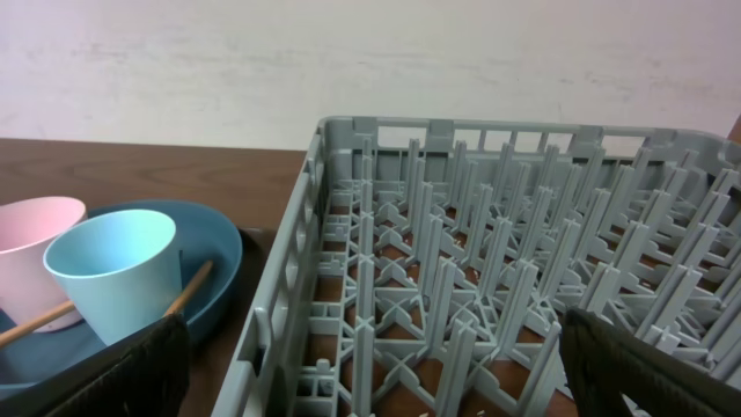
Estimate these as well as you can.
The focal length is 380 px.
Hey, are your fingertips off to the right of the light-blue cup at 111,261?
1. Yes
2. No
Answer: 1
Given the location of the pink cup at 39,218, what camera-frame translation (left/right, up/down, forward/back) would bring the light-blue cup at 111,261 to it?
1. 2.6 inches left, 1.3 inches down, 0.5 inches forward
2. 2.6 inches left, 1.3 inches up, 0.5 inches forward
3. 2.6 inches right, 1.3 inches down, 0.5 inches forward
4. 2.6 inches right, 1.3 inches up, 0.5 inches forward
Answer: 2
